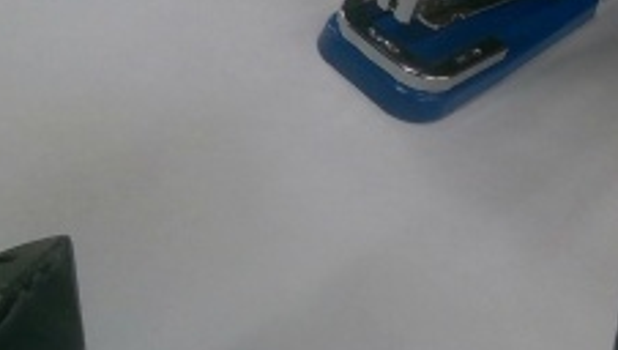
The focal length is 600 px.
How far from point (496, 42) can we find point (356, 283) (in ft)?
0.370

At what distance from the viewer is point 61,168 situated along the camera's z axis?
17.3 centimetres

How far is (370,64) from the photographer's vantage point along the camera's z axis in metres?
0.214

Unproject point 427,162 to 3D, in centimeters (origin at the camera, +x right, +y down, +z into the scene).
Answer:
(4.0, -0.4, 20.1)

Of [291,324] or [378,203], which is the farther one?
[378,203]

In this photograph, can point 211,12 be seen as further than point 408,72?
Yes

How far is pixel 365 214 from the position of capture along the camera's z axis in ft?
0.595

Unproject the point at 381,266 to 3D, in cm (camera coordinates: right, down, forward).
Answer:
(2.1, 2.6, 17.0)

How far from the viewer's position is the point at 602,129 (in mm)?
230

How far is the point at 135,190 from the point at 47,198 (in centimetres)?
2.4

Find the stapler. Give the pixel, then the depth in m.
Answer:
(474, 23), 0.228 m

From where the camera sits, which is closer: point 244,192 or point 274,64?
point 244,192

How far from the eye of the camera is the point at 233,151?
0.620 feet

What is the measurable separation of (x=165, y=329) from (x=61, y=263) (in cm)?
6.9

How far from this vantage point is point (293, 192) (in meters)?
0.182

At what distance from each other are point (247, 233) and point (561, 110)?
137 mm

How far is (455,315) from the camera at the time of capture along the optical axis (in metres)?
0.163

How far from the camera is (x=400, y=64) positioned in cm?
20.7
